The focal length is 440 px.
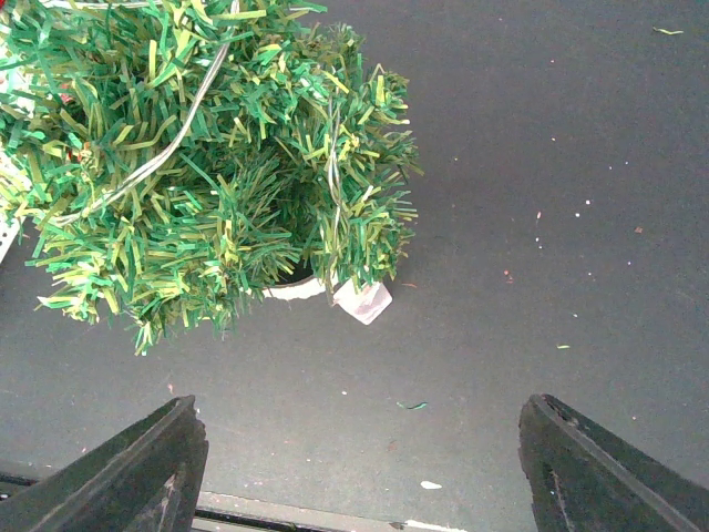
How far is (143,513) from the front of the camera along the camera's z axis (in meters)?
0.076

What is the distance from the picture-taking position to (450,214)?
0.375 m

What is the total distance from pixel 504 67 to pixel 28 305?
1.695 ft

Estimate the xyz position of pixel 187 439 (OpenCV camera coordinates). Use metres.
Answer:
(-0.032, 0.034, 0.085)

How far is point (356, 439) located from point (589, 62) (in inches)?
15.15

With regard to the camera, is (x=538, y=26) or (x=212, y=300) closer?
(x=212, y=300)

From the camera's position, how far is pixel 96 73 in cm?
13.3

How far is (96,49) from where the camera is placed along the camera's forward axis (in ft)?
0.435

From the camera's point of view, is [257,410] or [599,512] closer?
[599,512]

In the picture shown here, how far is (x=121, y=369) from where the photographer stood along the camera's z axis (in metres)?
0.397

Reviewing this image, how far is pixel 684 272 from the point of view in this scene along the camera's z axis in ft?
1.092

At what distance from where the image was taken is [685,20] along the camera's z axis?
1.232 ft

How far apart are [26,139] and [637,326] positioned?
385mm

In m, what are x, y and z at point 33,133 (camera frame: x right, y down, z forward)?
(-0.086, -0.036, 0.116)

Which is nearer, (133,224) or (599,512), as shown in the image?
(599,512)

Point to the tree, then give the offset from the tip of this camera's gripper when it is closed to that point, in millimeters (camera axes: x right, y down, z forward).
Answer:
(212, 167), offset (-55, -71, 68)

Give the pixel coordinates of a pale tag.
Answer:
[365,299]

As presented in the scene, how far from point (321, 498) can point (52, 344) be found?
0.297 meters

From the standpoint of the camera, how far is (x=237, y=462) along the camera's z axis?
1.185ft
